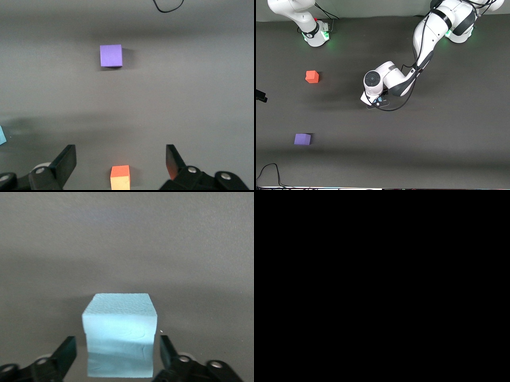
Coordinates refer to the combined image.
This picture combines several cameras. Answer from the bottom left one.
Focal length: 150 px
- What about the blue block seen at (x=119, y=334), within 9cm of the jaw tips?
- yes
